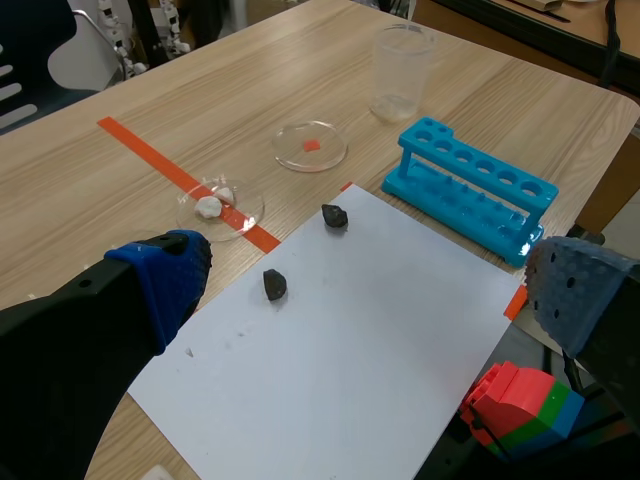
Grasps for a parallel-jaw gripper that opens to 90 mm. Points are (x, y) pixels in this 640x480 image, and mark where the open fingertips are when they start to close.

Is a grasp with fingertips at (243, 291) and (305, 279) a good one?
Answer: Yes

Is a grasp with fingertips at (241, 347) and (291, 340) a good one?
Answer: No

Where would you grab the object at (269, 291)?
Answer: [[252, 291], [297, 285]]

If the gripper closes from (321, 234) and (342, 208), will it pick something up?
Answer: Yes

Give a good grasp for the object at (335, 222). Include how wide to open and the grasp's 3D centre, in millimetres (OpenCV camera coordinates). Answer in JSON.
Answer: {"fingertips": [[301, 211], [365, 231]], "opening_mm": 71, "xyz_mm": [10, -27, 405]}

